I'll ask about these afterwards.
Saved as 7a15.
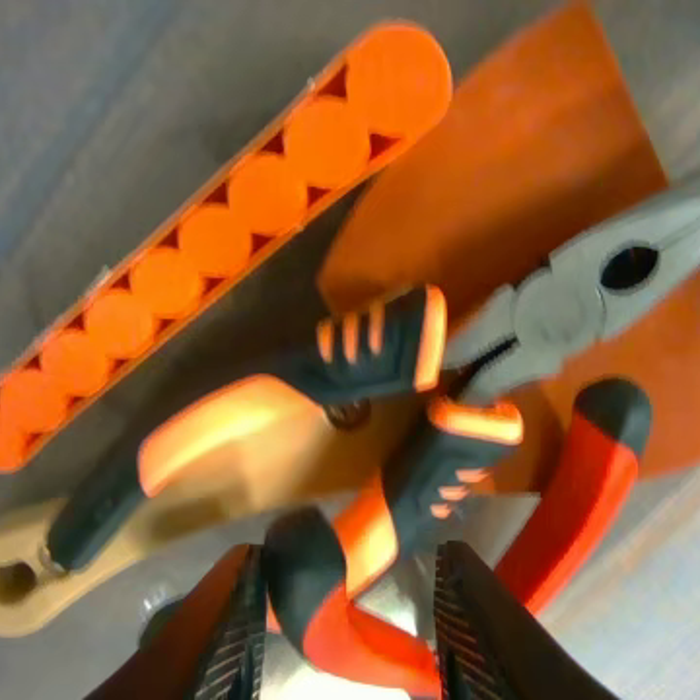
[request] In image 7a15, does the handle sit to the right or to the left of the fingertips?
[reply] Right.
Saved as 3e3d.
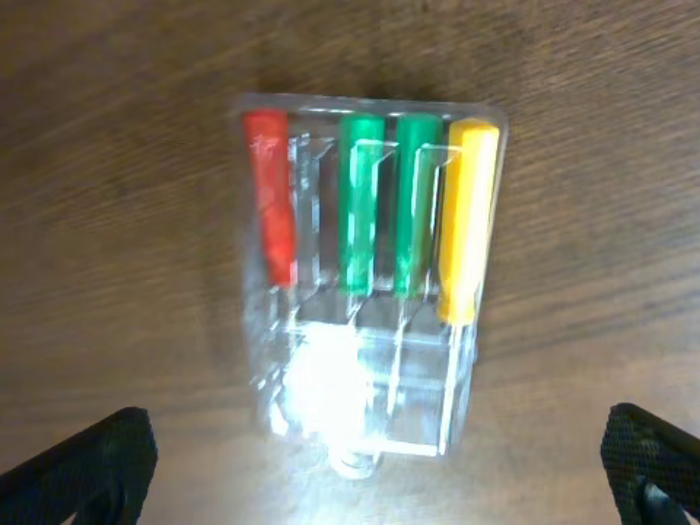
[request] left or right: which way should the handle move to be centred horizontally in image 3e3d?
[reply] Left.
